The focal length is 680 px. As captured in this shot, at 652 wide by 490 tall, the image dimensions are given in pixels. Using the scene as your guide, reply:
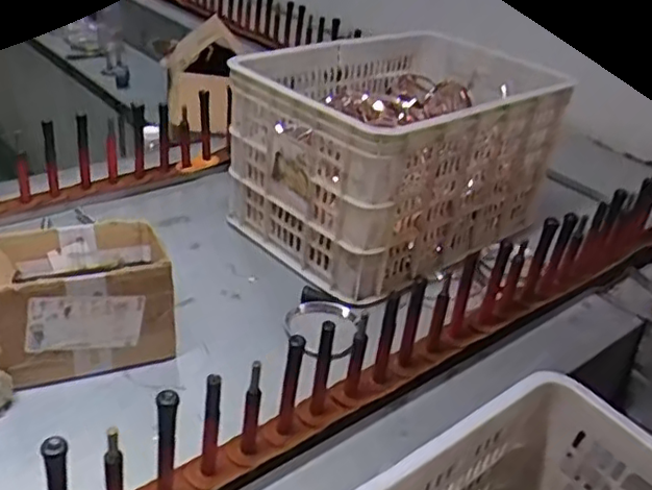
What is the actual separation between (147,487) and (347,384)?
0.255 m

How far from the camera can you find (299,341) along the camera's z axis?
2.296 feet

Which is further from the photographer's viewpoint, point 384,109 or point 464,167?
point 384,109

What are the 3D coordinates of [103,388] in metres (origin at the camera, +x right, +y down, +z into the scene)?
(-0.267, 0.172, 0.815)

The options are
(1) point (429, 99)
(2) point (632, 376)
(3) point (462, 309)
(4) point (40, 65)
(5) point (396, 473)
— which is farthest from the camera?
(4) point (40, 65)

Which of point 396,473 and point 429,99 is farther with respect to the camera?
point 429,99

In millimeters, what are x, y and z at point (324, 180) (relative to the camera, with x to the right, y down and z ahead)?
(-2, -91, 969)

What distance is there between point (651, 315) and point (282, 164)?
0.580 metres

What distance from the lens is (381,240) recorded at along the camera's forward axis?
3.177 ft

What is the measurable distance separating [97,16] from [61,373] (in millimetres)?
1867

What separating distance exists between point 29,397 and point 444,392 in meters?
0.495

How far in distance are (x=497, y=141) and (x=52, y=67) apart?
5.500ft

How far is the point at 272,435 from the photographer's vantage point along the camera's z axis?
753mm

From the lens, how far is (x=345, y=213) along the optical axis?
3.137 ft

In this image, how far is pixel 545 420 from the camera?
29.51 inches

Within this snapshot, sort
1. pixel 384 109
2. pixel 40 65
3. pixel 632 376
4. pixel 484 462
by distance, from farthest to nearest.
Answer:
1. pixel 40 65
2. pixel 384 109
3. pixel 632 376
4. pixel 484 462

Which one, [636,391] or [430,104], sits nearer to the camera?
[636,391]

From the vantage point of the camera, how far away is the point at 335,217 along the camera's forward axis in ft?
3.187

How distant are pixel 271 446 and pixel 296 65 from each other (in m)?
0.654

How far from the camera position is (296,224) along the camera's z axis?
1.036 metres

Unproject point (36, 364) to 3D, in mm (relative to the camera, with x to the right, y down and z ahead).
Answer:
(-338, 139, 794)

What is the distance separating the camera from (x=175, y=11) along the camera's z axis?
2254 millimetres

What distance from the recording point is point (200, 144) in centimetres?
133.9
